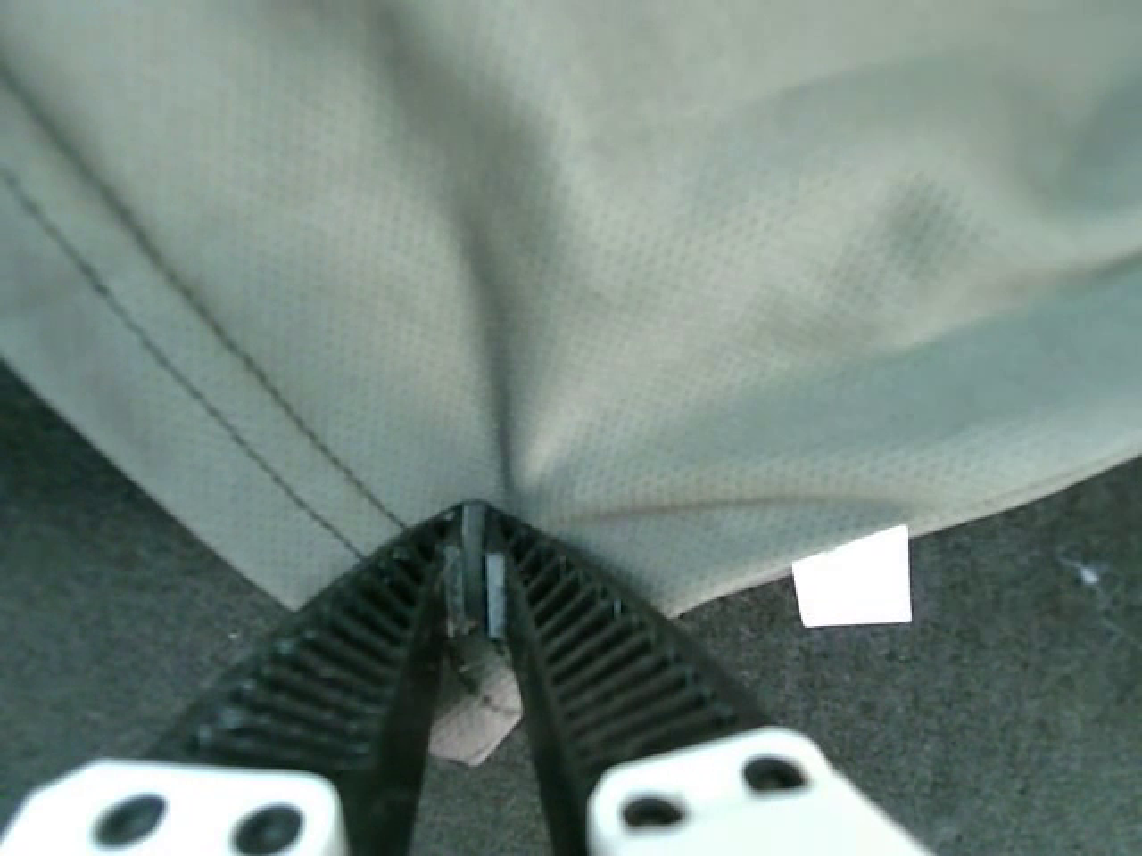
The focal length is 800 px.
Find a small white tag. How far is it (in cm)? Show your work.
Location: (853, 584)
Edges: (795, 580), (909, 573)
Apparent size = √((909 − 795)² + (580 − 573)²) = 114 px
True size ≈ 1.6 cm
Distance = focal length × true size ÷ apparent size = 800 × 1.6 ÷ 114 = 11.2 cm
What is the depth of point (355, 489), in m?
0.119
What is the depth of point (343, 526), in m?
0.119
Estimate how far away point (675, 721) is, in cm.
8.1
